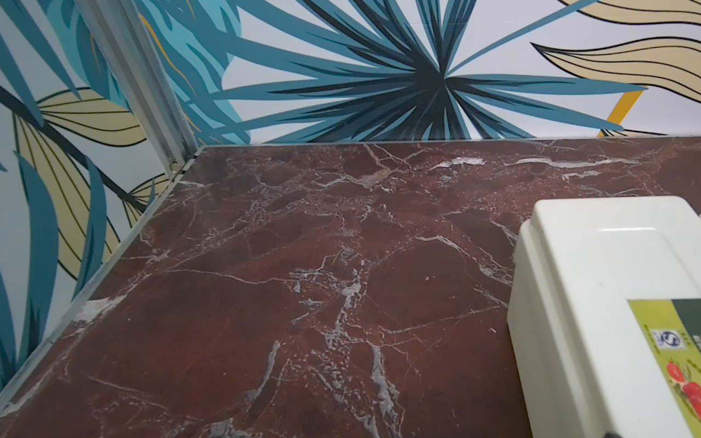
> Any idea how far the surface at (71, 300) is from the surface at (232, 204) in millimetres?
161 mm
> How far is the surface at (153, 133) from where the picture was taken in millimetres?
460 mm
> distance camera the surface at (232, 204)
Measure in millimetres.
367 mm
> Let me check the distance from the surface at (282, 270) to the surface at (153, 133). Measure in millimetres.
265 mm
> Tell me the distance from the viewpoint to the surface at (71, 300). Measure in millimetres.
374 mm
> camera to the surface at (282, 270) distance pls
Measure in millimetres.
295 mm
